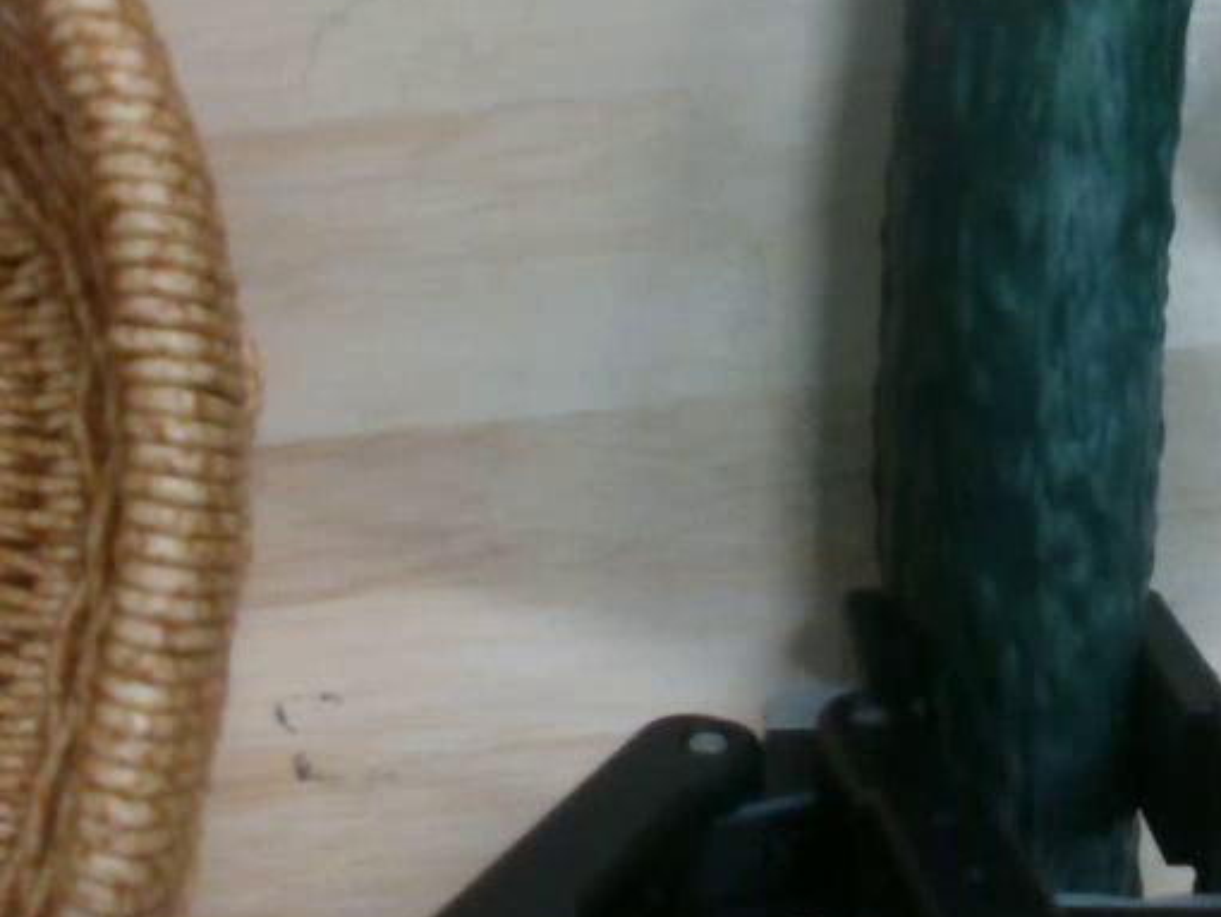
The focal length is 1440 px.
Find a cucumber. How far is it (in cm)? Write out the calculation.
Pixel: (1030, 219)
Endpoints: (881, 346), (1161, 364)
Apparent size = √((1161 - 881)² + (364 - 346)²) = 281 px
Real size ≈ 3.2 cm
Depth = focal length · real size / apparent size = 1440 · 3.2 / 281 = 16.4 cm
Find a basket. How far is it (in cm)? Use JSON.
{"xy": [125, 367], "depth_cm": 13.9}
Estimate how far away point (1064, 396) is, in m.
0.16
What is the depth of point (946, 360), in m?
0.17
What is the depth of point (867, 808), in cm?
11.7
